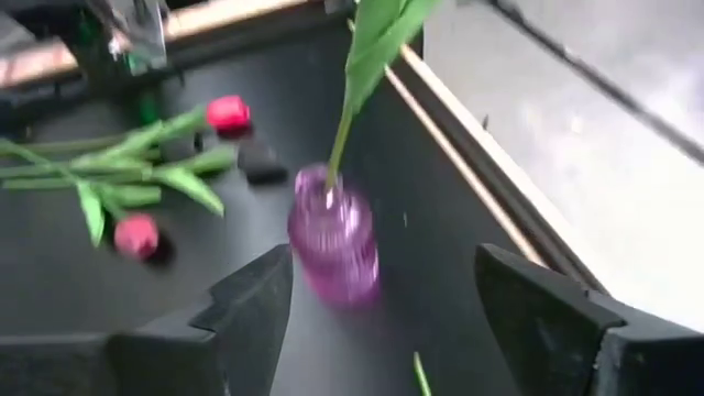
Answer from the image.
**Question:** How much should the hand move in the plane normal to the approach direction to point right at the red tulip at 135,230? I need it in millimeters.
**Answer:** Left 219 mm / down 88 mm.

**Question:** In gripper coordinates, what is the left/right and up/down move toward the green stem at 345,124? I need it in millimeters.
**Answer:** Left 17 mm / up 29 mm.

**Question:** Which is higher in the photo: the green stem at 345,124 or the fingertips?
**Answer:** The green stem at 345,124.

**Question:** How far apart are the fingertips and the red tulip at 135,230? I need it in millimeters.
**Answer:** About 311 mm.

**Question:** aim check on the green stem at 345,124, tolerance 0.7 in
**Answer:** No.

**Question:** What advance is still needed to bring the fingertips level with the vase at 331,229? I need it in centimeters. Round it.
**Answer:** About 12 cm.

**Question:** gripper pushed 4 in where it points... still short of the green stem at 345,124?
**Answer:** No.

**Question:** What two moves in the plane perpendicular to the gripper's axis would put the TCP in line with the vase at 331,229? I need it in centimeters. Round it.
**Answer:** Left 3 cm / down 5 cm.

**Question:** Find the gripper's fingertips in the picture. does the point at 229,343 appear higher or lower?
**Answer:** Lower.

